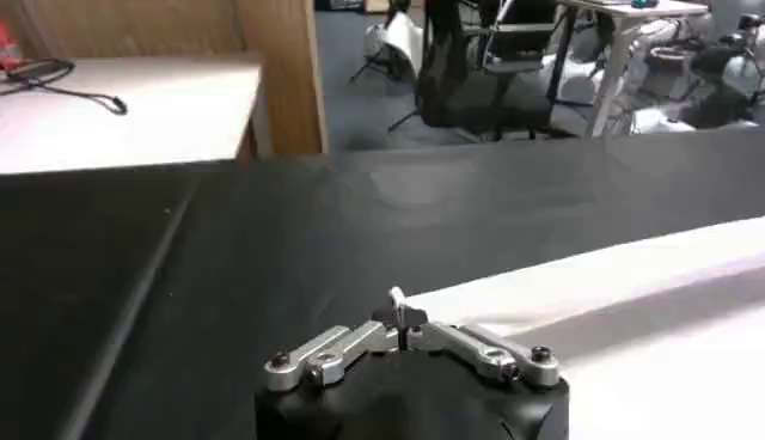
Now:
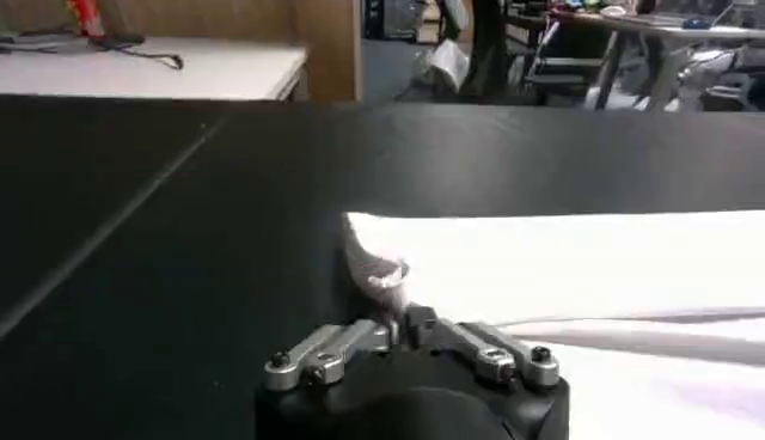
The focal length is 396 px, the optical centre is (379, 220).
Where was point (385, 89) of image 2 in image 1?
[339, 69]
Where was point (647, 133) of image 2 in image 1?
[626, 175]
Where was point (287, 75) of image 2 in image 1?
[247, 110]
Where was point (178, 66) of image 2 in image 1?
[121, 109]
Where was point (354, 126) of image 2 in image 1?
[332, 192]
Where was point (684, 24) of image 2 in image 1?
[633, 3]
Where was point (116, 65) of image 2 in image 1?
[44, 109]
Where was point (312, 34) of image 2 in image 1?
[263, 43]
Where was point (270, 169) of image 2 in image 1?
[253, 273]
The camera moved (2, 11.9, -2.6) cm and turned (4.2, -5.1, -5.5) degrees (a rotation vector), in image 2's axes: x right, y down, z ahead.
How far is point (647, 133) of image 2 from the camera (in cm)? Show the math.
Match in image 1: (626, 175)
Lens distortion: small
Corrected for the turn = (626, 175) rotated by (-4.2, 5.1, 5.5) degrees = (679, 229)
Disparity in y = 229 − 133 = 96 px
Pixels from centre = 229 − 220 = 9 px
Depth = (focal length × move down − pixels from centre × move ahead) / disparity = (396 × 11.9 − 9 × (-2.6)) / 96 = (4712.4 − (-23.4)) / 96 = 4735.8 / 96 = 49.3 cm
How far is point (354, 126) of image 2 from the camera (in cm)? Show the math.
Match in image 1: (332, 192)
Lens distortion: small
Corrected for the turn = (332, 192) rotated by (-4.2, 5.1, 5.5) degrees = (369, 218)
Disparity in y = 218 − 126 = 92 px
Pixels from centre = 218 − 220 = -2 px
Depth = (focal length × move down − pixels from centre × move ahead) / disparity = (396 × 11.9 − (-2) × (-2.6)) / 92 = (4712.4 − 5.2) / 92 = 4707.2 / 92 = 51.2 cm
